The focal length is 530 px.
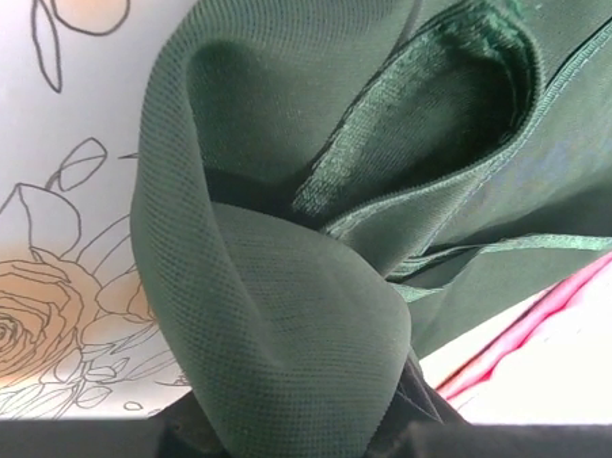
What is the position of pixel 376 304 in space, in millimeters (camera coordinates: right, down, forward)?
(13, 14, 101)

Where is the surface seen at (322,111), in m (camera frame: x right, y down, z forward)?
(0.003, -0.023, 0.105)

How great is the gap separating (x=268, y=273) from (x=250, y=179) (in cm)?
2.4

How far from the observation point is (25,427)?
0.033 metres

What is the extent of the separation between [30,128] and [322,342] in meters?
0.051

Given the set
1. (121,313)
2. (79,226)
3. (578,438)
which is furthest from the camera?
(121,313)

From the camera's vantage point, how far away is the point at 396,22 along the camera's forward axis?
0.320 ft

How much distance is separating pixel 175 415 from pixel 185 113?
45mm

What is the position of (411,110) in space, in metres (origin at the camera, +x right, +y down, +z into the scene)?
(0.024, -0.027, 0.122)

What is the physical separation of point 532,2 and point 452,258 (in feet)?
0.325

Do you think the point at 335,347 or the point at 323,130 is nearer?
the point at 335,347

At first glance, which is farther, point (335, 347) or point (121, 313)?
point (121, 313)

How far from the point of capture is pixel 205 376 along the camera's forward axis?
73mm

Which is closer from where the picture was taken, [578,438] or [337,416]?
[578,438]

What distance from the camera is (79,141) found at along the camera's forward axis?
7.9 cm

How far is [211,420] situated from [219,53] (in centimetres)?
5.3

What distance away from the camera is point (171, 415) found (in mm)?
79

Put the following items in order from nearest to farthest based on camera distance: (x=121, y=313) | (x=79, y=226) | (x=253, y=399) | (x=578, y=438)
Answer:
(x=578, y=438) < (x=253, y=399) < (x=79, y=226) < (x=121, y=313)

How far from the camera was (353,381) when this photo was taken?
0.077m

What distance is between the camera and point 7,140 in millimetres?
73

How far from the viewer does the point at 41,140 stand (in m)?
0.076

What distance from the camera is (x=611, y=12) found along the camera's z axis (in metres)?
0.148

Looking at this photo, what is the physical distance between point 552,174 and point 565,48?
73 millimetres
